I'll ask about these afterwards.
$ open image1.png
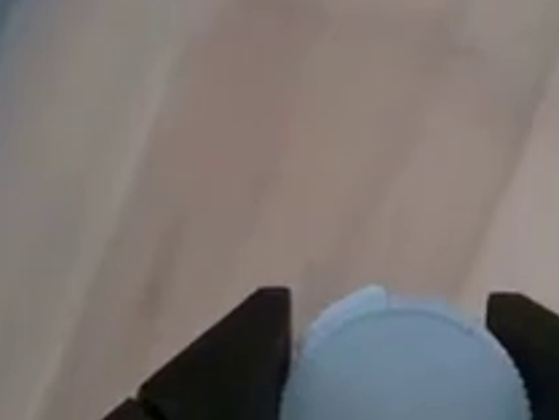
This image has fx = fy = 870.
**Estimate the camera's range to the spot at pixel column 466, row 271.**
~19.8 cm

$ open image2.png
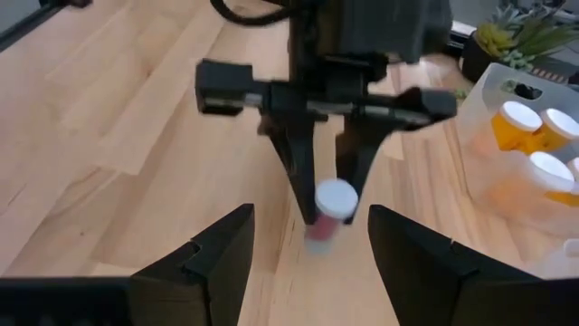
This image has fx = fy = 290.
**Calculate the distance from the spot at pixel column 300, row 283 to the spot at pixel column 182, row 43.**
~33.7 cm

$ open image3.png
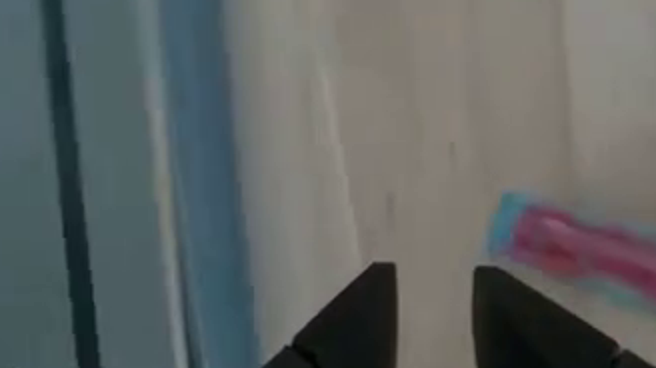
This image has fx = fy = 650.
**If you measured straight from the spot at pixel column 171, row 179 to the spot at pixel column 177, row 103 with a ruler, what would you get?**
~3.2 cm

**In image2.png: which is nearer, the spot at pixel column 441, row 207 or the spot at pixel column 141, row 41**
the spot at pixel column 441, row 207

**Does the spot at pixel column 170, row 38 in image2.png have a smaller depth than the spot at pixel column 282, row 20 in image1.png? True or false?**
false

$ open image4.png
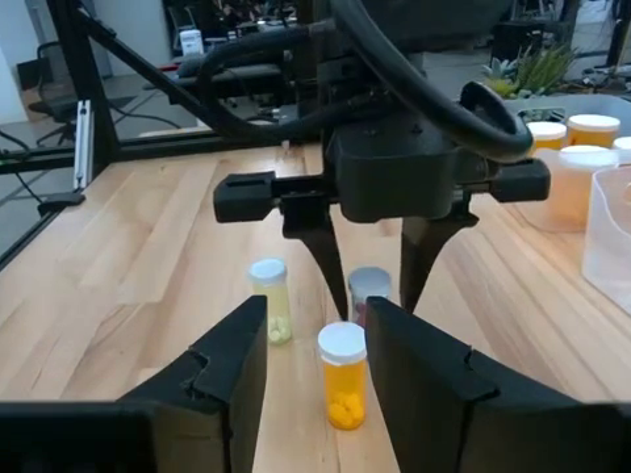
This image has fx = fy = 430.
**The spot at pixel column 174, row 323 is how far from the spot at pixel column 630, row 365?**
~30.9 cm

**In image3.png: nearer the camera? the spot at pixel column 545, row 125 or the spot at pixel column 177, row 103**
the spot at pixel column 545, row 125

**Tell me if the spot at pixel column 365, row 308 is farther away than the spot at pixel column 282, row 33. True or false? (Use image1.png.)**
false

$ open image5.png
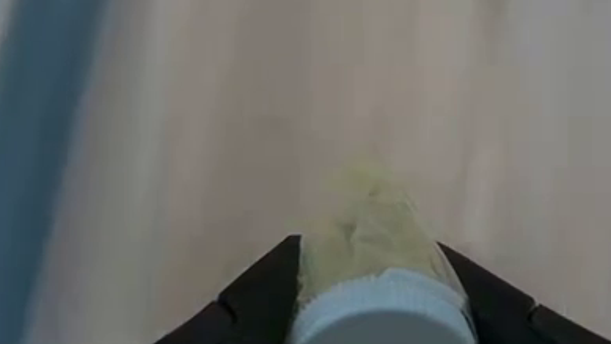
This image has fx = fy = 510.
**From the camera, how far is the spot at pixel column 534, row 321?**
~6.7 cm

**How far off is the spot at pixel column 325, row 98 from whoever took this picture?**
~15.7 cm

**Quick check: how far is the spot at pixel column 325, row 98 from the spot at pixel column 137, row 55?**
~6.2 cm

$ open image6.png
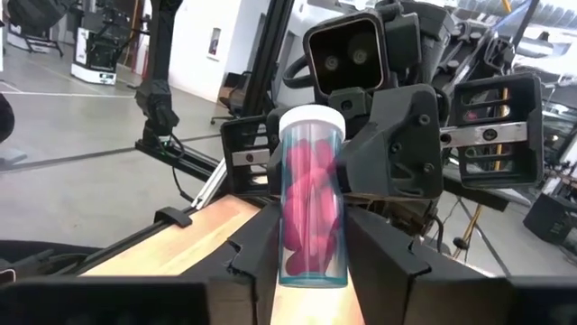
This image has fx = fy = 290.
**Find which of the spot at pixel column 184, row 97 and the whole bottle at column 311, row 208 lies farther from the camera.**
the spot at pixel column 184, row 97

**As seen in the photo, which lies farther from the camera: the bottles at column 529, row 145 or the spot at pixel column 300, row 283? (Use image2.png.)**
the bottles at column 529, row 145

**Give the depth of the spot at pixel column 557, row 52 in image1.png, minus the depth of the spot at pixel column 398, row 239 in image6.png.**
13.0 cm

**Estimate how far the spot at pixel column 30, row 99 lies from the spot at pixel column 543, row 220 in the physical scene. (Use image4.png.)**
~420.1 cm

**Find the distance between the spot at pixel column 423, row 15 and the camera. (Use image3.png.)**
~22.3 cm

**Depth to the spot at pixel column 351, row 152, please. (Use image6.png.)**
~10.8 cm

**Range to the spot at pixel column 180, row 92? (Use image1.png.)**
~20.8 cm

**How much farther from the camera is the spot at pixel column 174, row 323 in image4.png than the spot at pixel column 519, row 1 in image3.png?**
12.1 cm

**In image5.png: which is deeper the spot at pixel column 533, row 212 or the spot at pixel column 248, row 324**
the spot at pixel column 533, row 212

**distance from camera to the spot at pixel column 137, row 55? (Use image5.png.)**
~16.5 cm

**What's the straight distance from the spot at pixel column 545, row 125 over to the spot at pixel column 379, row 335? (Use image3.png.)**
~14.5 cm

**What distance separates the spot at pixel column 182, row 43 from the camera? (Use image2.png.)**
~38.9 cm

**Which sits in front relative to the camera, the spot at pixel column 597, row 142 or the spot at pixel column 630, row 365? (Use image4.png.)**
the spot at pixel column 630, row 365

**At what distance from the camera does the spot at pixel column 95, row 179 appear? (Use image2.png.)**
~24.8 cm

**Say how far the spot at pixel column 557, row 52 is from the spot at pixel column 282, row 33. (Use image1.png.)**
~6.7 cm

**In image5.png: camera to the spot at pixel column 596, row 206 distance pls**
~14.5 cm

